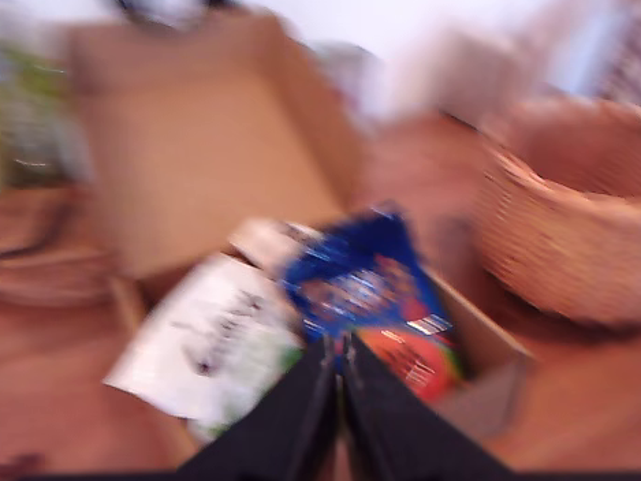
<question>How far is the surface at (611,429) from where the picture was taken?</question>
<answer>0.426m</answer>
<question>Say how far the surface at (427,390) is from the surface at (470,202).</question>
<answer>0.385m</answer>
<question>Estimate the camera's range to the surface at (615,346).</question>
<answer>0.505m</answer>
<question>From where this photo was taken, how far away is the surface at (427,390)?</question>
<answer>0.388m</answer>
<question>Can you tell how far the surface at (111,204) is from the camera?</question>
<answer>0.488m</answer>
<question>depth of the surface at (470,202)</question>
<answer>0.730m</answer>
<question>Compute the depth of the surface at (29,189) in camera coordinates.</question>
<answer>0.610m</answer>
